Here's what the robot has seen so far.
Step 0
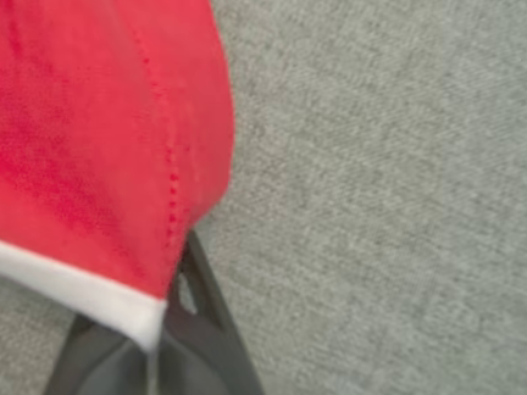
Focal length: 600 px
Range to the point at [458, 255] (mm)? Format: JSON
{"estimate_mm": 113}
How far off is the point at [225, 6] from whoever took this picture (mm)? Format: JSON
{"estimate_mm": 116}
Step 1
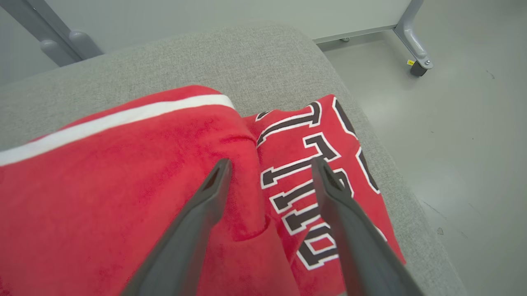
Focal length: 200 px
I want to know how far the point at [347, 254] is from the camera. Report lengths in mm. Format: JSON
{"estimate_mm": 66}
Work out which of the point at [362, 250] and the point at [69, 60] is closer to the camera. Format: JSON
{"estimate": "point at [362, 250]"}
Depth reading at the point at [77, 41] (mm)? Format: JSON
{"estimate_mm": 427}
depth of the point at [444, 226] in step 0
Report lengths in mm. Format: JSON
{"estimate_mm": 114}
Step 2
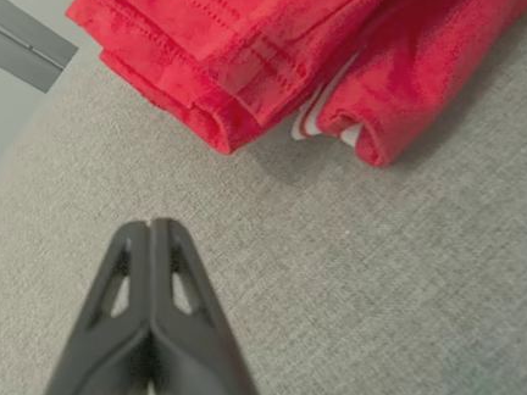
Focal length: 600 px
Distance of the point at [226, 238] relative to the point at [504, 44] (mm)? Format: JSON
{"estimate_mm": 91}
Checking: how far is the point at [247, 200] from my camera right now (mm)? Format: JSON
{"estimate_mm": 193}
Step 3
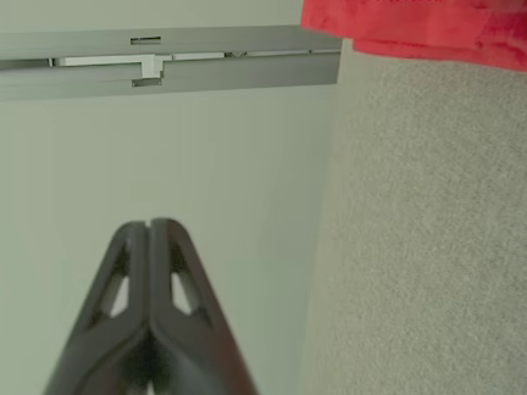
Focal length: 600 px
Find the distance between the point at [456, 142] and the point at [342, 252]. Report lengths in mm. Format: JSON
{"estimate_mm": 127}
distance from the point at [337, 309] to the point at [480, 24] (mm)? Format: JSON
{"estimate_mm": 228}
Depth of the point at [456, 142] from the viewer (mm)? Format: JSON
{"estimate_mm": 224}
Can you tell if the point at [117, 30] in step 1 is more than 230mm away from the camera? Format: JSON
{"estimate": true}
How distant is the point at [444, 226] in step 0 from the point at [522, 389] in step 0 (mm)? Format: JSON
{"estimate_mm": 29}
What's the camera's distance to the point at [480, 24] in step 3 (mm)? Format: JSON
{"estimate_mm": 143}
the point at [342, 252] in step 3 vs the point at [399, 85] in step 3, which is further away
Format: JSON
{"estimate": "point at [342, 252] in step 3"}
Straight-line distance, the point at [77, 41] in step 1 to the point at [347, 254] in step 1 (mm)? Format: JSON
{"estimate_mm": 630}
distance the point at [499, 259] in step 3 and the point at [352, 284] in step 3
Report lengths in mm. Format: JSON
{"estimate_mm": 124}
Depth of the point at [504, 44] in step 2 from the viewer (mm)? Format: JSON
{"estimate_mm": 162}
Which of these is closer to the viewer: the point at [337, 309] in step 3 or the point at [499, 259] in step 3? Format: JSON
{"estimate": "point at [499, 259] in step 3"}
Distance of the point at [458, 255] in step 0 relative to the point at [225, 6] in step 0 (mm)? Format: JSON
{"estimate_mm": 61}
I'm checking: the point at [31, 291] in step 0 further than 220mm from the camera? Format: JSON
{"estimate": false}
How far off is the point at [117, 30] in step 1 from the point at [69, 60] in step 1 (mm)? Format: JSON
{"estimate_mm": 139}
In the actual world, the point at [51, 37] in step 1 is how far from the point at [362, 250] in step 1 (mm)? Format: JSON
{"estimate_mm": 640}
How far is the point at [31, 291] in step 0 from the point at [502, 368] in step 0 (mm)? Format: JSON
{"estimate_mm": 78}
